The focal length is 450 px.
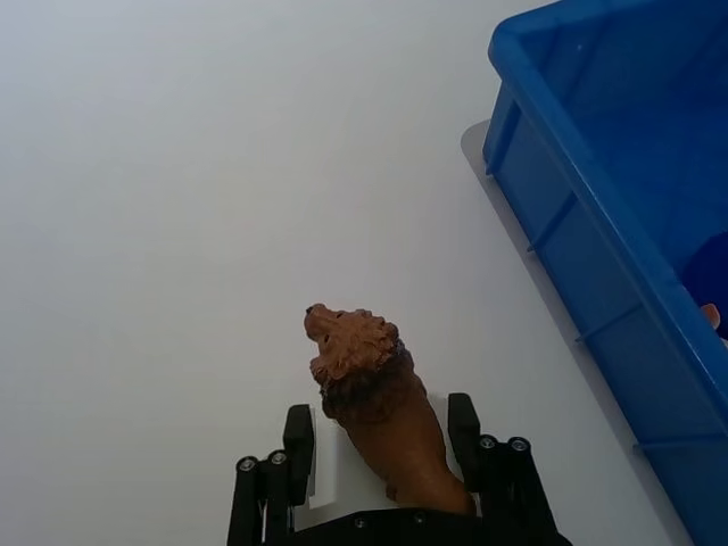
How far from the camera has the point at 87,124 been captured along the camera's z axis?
0.809 ft

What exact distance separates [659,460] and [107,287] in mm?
246

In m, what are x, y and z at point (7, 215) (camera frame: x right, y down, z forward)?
(-0.181, -0.026, 0.224)

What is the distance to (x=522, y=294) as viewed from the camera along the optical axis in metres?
0.208

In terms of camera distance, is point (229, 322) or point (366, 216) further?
point (366, 216)

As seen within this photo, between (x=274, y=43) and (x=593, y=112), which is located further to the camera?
(x=274, y=43)

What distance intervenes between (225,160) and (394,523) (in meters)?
0.190

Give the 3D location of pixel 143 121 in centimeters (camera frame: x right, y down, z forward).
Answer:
(-12.4, -8.1, 24.8)

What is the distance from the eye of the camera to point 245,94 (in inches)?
10.05

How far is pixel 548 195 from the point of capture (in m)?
0.183

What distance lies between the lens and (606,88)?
223mm

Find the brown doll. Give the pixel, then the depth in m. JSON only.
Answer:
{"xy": [375, 410], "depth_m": 0.130}

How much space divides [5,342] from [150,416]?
3.05 inches

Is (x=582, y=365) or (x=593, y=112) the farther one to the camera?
(x=593, y=112)

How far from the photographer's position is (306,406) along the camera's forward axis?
0.170 meters

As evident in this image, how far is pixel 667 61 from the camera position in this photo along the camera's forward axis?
22.1cm

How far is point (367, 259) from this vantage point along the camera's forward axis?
0.215 metres

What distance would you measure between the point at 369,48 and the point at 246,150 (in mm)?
101
